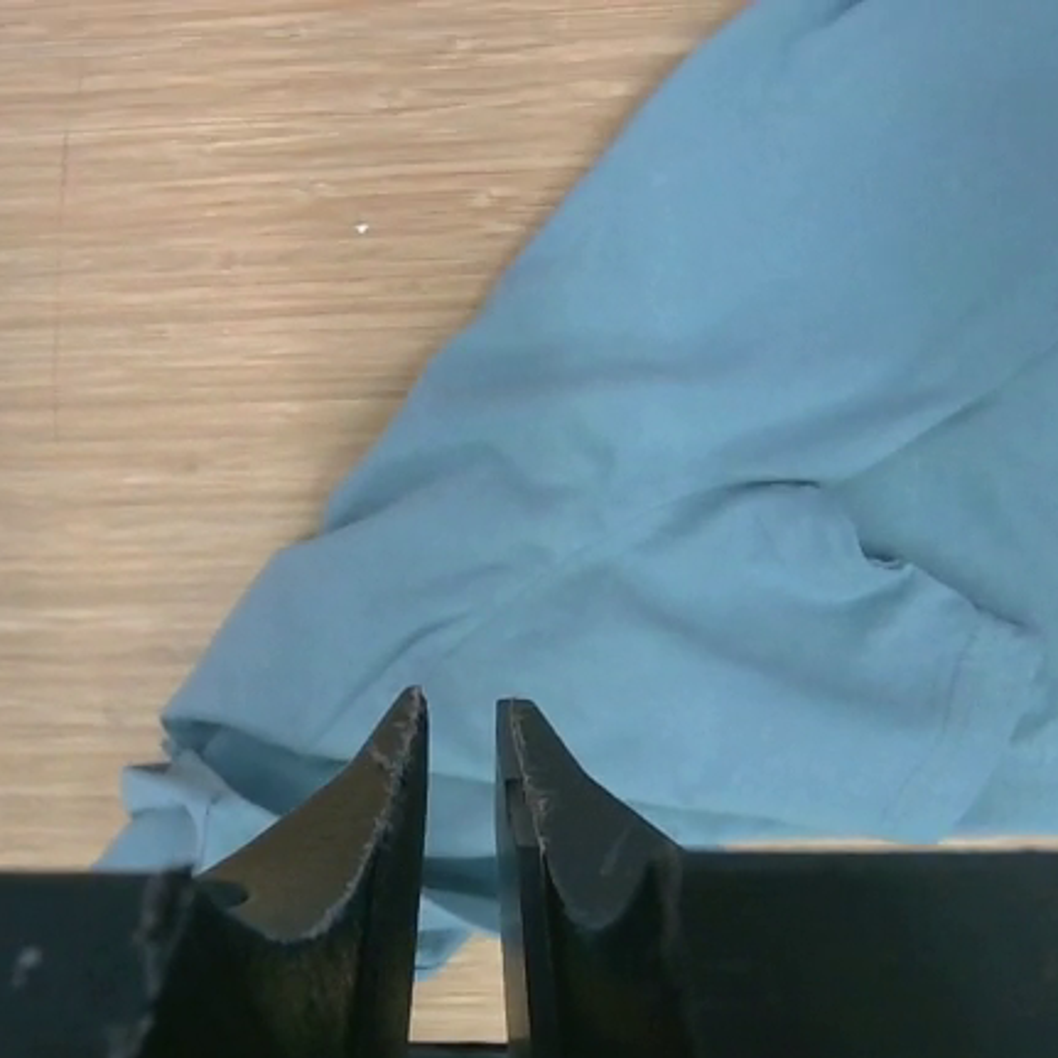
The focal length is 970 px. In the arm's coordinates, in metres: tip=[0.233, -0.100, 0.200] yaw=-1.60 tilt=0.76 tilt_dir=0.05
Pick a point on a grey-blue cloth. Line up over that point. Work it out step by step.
Grey-blue cloth: at (838, 467)
Where the gripper would land: (508, 589)
Gap right in the image ≈ 0.110 m
Gap up in the image ≈ 0.040 m
Image right, in the arm's axes = (cos(yaw), sin(yaw)) = (cos(-1.60), sin(-1.60)) = (-0.029, -1.000)
Image up, in the arm's axes = (-sin(yaw), cos(yaw)) = (1.000, -0.029)
Move = gap right × image right + gap up × image up = 0.110 × (-0.029, -1.000) + 0.040 × (1.000, -0.029) = (0.037, -0.111) m
Goal = tip + move = (0.233, -0.100) + (0.037, -0.111) = (0.270, -0.211) m
Distance to move = √(0.037² + (-0.111)²) = 0.117 m
Lined up to begin with (within 0.02 m)? 0.117 ≥ 0.02, so no
